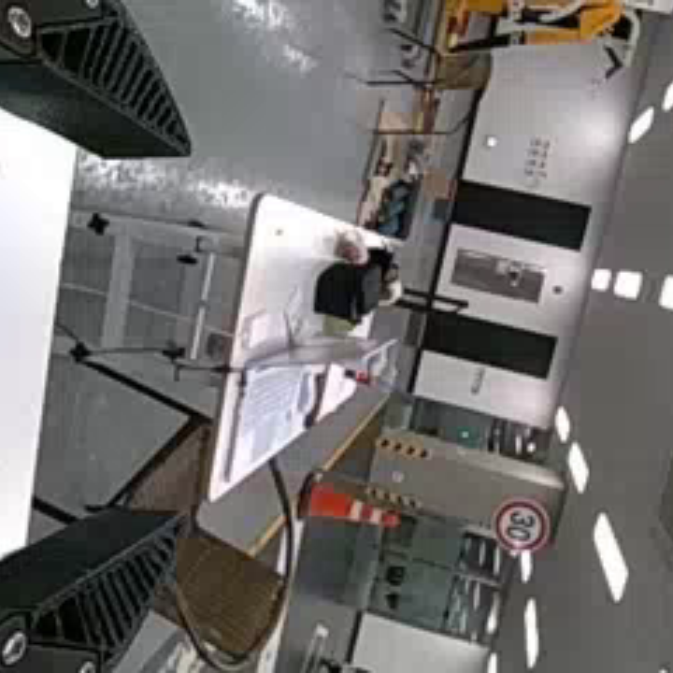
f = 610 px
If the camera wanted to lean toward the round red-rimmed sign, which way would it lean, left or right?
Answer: Right.
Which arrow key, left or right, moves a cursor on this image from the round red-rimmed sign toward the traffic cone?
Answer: Left.
